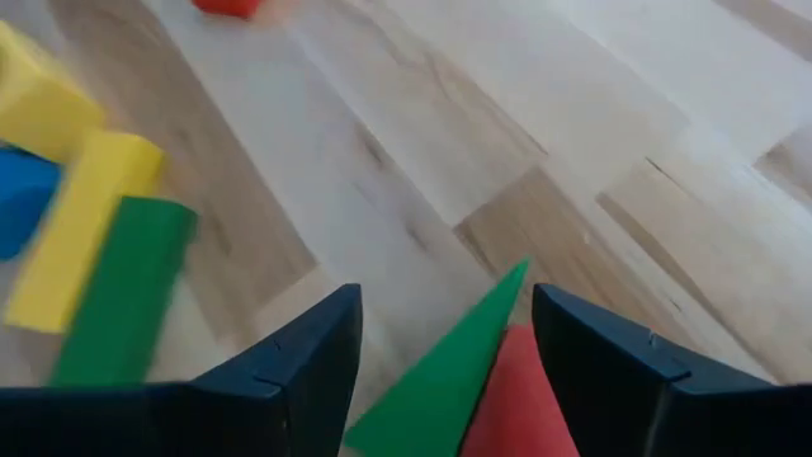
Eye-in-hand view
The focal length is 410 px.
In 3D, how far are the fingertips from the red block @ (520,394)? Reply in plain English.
Straight-line range from the fingertips to the red block @ (520,394): 38 mm.

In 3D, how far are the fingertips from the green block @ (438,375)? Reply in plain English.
Straight-line range from the fingertips to the green block @ (438,375): 20 mm.

